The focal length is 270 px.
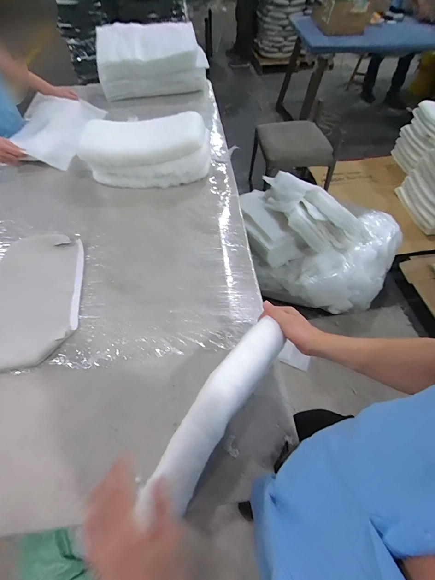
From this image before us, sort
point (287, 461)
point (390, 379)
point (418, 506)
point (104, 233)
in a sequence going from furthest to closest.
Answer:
point (104, 233), point (390, 379), point (287, 461), point (418, 506)

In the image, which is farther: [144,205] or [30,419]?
[144,205]

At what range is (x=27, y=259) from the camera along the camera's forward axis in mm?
878

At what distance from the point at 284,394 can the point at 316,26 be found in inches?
104.20

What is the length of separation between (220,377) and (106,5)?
2.618 m

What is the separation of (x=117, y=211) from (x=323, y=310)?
3.831ft

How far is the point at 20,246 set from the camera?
90.9 centimetres

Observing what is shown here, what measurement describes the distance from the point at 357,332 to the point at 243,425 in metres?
1.173

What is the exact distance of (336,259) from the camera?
134.4 centimetres

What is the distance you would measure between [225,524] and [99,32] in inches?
91.72

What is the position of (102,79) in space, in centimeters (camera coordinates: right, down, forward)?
(-58.9, -108.2, 140.2)

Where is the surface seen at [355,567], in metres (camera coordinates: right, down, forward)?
(0.100, 0.201, 0.197)

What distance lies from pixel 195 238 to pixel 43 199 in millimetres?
668

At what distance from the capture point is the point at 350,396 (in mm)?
1327

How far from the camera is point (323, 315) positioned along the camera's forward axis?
5.074 ft

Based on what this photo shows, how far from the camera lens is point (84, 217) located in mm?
1001

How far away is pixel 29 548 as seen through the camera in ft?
2.064

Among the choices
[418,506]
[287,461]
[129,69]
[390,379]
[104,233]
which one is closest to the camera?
[418,506]

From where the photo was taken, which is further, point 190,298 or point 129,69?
point 129,69

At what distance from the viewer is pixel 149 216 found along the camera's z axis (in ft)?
3.209

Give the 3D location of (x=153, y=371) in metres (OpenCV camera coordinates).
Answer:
(-0.163, 0.209, 0.697)

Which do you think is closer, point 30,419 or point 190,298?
point 30,419

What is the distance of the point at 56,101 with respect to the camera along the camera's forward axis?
137.5cm
